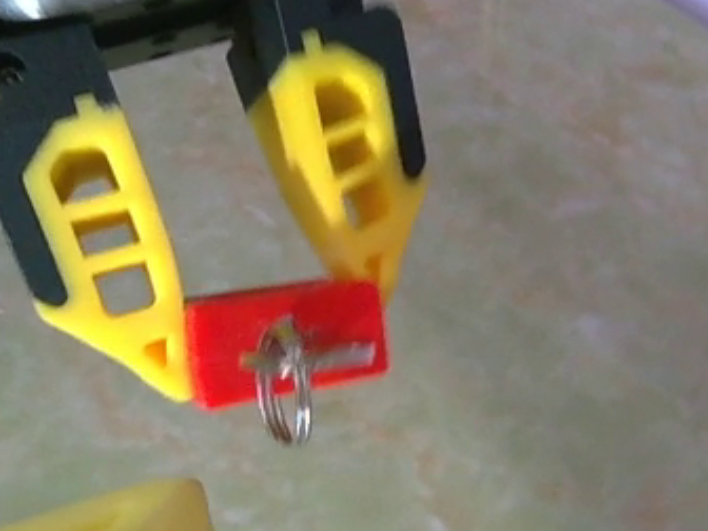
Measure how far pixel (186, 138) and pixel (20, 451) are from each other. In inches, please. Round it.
10 inches
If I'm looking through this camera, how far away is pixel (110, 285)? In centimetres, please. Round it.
17 centimetres
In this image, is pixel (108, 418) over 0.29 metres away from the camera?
yes
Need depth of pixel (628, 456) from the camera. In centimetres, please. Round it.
41 centimetres
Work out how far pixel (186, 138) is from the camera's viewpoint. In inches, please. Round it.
23 inches
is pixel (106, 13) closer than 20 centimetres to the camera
yes
